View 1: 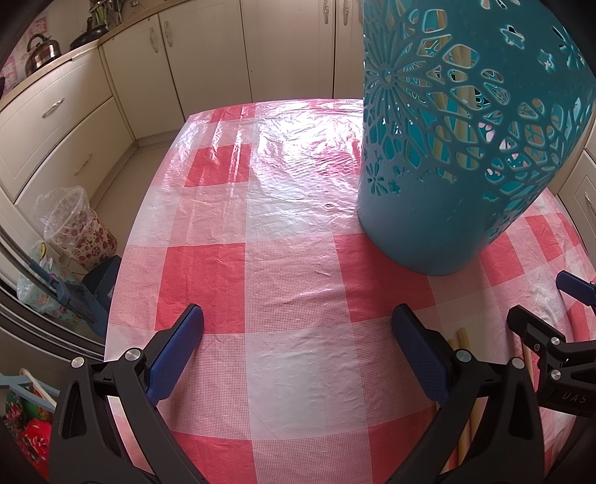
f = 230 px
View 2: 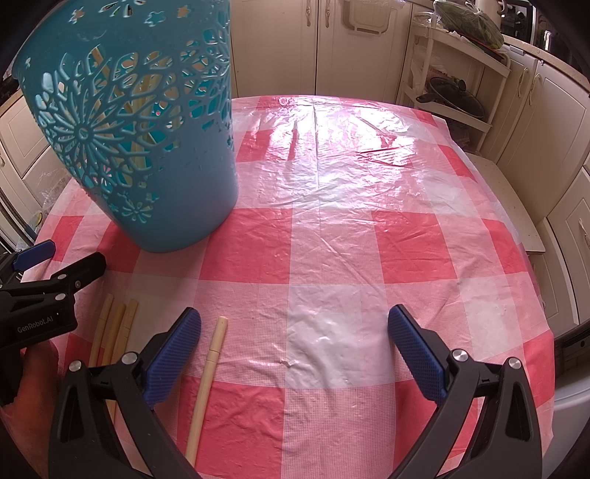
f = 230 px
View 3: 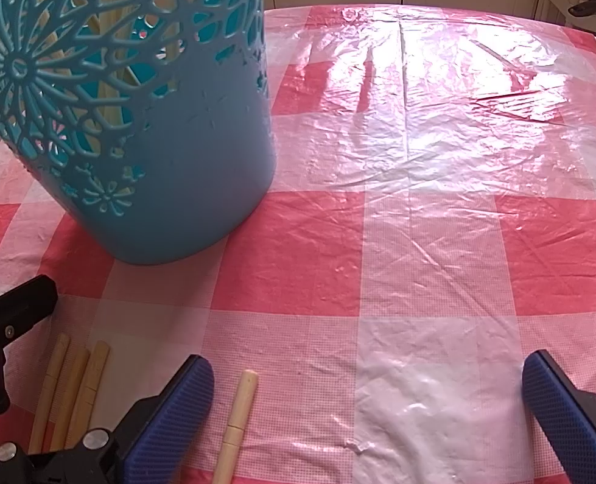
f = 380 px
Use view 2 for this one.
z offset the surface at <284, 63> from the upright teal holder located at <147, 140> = 26 inches
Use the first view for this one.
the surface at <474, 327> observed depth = 4 inches
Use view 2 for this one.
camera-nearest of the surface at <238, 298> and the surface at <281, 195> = the surface at <238, 298>
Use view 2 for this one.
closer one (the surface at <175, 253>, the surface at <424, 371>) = the surface at <424, 371>
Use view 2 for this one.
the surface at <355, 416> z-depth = 3 inches
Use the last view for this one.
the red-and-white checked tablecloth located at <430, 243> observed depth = 5 inches
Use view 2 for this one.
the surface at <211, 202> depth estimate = 5 inches
